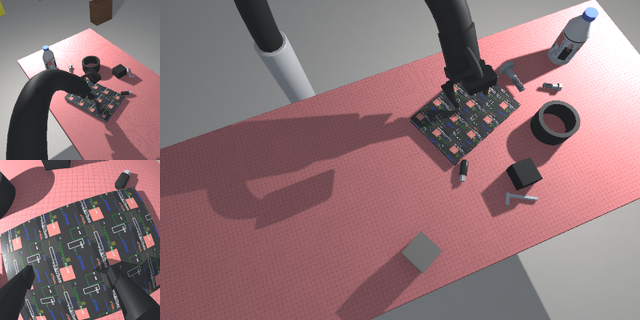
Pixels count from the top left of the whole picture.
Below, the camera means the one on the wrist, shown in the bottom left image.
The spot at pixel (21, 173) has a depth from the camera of 171 millimetres.
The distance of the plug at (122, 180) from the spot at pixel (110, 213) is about 69 millimetres.
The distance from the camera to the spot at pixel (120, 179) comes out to 140 millimetres.
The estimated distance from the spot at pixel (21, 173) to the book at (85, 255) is 221 millimetres.
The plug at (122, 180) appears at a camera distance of 139 millimetres.
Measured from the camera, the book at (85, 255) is 121 millimetres away.
